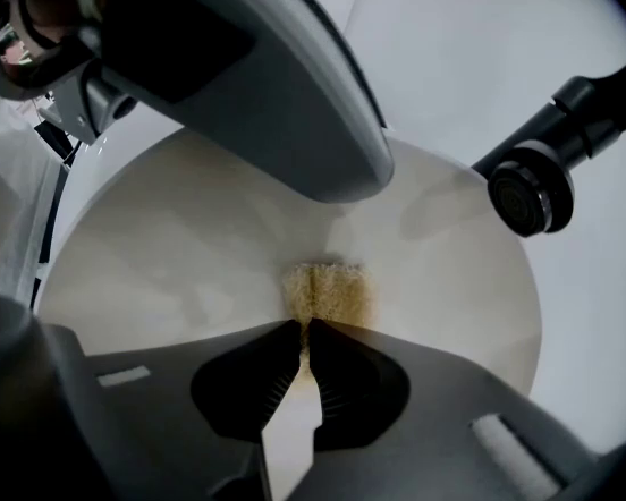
### What's the depth to pixel (201, 329)?
A) 2.9 cm B) 10.2 cm C) 5.5 cm D) 1.6 cm
B) 10.2 cm

### Need depth of the yellow sponge at (326, 294) from the camera.
A) 12.0 cm B) 4.2 cm C) 20.3 cm D) 7.1 cm
A) 12.0 cm

### Pixel (328, 279) closer than pixel (227, 254)?
A) Yes B) No
B) No

### What's the depth to pixel (272, 221)?
A) 4.3 cm B) 0.9 cm C) 2.0 cm D) 9.3 cm
D) 9.3 cm

